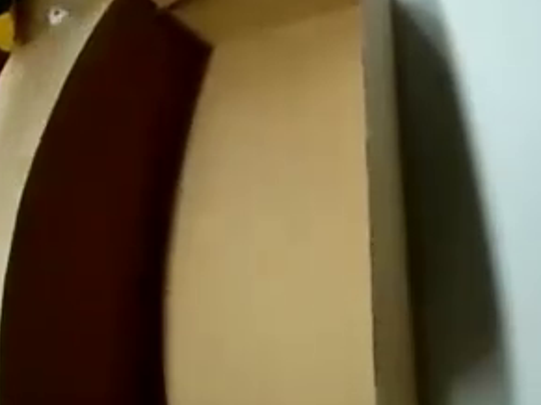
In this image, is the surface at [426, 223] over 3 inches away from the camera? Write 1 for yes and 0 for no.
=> 1
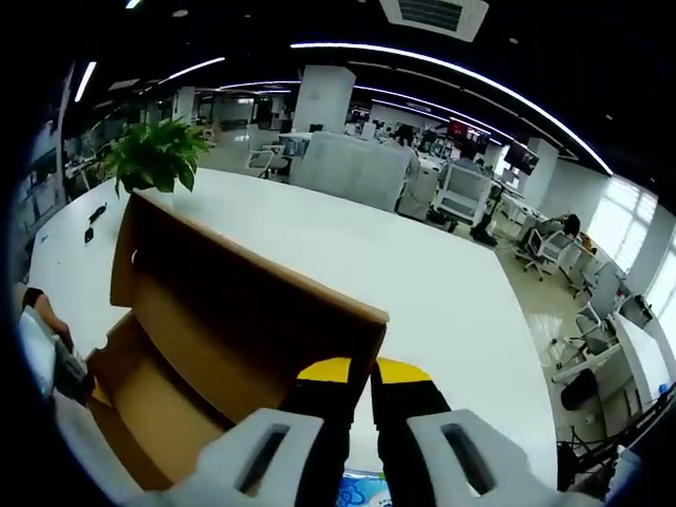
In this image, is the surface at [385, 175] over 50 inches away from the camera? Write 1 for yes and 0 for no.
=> 0
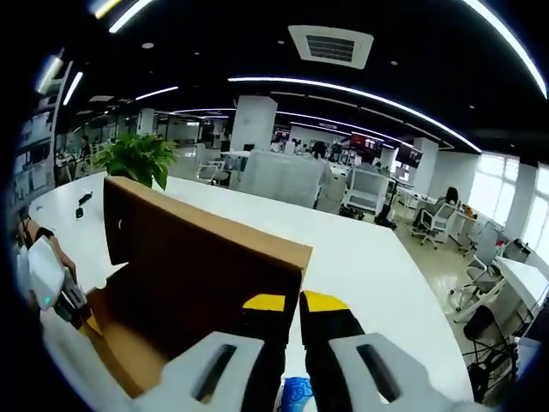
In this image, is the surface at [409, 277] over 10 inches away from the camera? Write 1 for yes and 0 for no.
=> 1
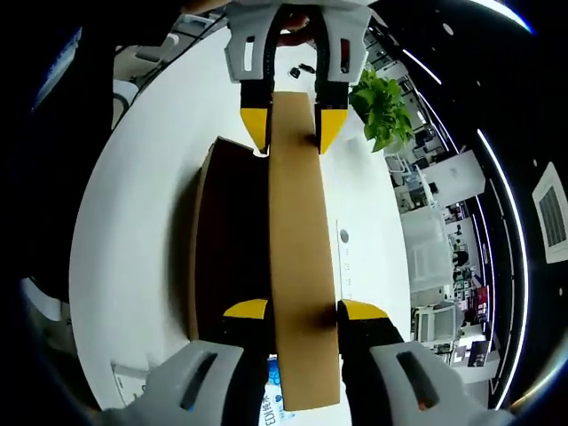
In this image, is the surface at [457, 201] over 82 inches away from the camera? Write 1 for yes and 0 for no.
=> 1
